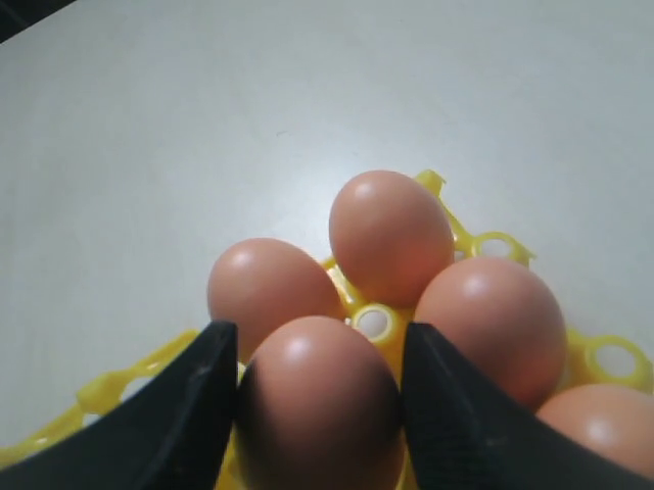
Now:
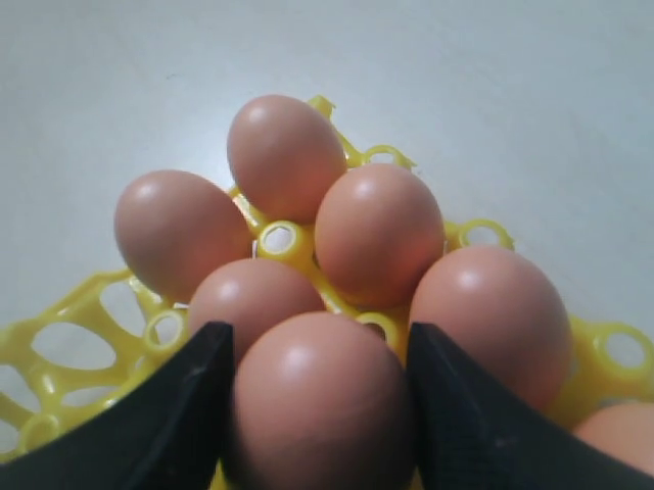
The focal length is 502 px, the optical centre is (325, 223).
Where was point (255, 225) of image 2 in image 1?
[350, 302]
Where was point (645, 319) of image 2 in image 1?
out of view
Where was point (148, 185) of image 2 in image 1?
[243, 253]
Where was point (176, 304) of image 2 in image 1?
hidden
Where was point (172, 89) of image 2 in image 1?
[283, 149]
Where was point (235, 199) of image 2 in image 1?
[332, 274]
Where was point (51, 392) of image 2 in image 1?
hidden
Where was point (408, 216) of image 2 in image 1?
[525, 325]
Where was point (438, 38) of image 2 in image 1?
[569, 112]
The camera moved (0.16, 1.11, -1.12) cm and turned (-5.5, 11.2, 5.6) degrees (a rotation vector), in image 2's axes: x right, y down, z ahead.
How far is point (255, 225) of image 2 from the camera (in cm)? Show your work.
Same point in image 1: (350, 302)
Lens distortion: small
With the camera's turn undone = (350, 302) rotated by (5.5, -11.2, -5.6) degrees = (257, 256)
Shift in y = 256 - 225 = 31 px
Pixels from centre = 256 - 223 = 33 px
Depth = (focal length * move down - pixels from centre * move ahead) / shift = (502 * 1.11 - 33 * (-1.12)) / 31 = (557.22 - (-36.96)) / 31 = 594.18 / 31 = 19.2 cm
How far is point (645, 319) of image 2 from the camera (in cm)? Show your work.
Same point in image 1: out of view, so can't triangulate
Estimated depth ~ 17.8 cm
